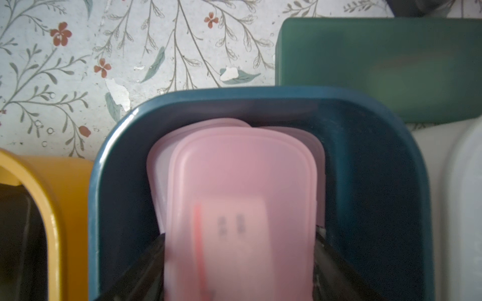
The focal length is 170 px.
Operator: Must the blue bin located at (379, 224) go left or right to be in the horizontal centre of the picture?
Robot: Left.
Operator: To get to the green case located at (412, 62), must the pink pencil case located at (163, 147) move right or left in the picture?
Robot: Right.
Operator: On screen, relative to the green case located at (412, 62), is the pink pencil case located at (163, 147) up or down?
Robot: Down.
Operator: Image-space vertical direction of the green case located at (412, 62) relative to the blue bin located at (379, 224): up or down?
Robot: Up.
